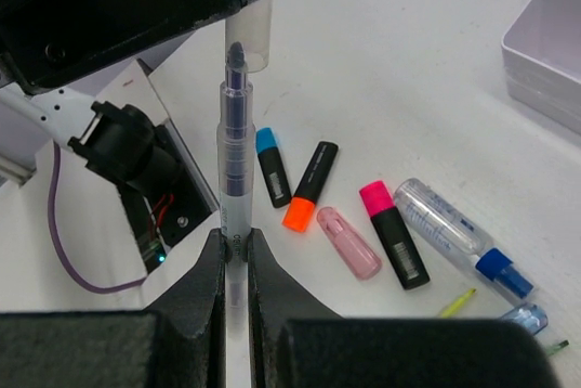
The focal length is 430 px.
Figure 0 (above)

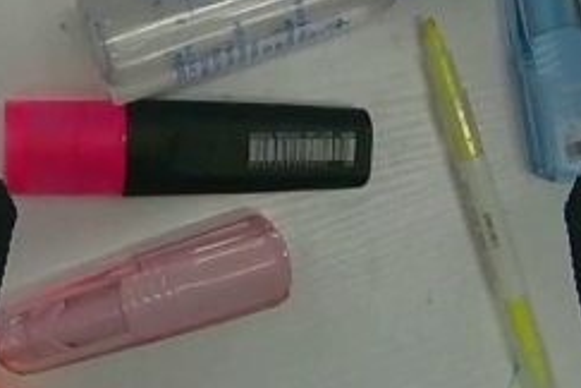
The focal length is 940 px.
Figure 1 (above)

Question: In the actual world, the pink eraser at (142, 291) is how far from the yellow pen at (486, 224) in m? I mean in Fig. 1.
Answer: Around 0.109 m.

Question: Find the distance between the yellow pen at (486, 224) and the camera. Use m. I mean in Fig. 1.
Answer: It's 0.295 m away.

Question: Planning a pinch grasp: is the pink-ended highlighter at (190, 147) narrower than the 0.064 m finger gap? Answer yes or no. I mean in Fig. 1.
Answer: Yes.

